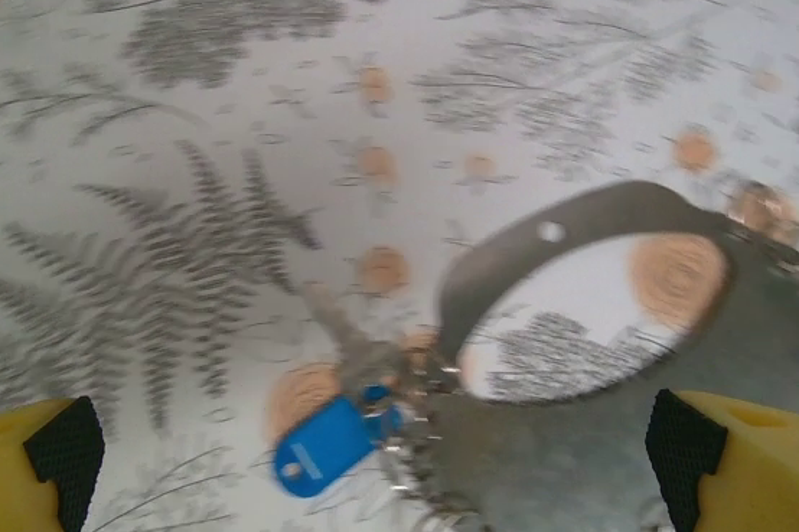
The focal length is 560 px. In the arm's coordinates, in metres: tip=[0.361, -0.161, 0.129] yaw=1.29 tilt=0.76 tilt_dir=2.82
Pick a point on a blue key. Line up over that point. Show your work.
Blue key: at (325, 444)
Going straight down, the gripper lands at: (361, 407)
Error right in the image ≈ -0.013 m
Error up in the image ≈ -0.012 m
Image right, in the arm's axes = (cos(yaw), sin(yaw)) = (cos(1.29), sin(1.29)) = (0.277, 0.961)
Image up, in the arm's axes = (-sin(yaw), cos(yaw)) = (-0.961, 0.277)
Move = error right · image right + error up · image up = -0.013 · (0.277, 0.961) + (-0.012) · (-0.961, 0.277) = (0.008, -0.016) m
New position = tip + move = (0.361, -0.161) + (0.008, -0.016) = (0.369, -0.177) m
Length of the move = √(0.008² + (-0.016)²) = 0.018 m
Lined up before moving (within 0.02 m)? 0.018 < 0.02, so yes
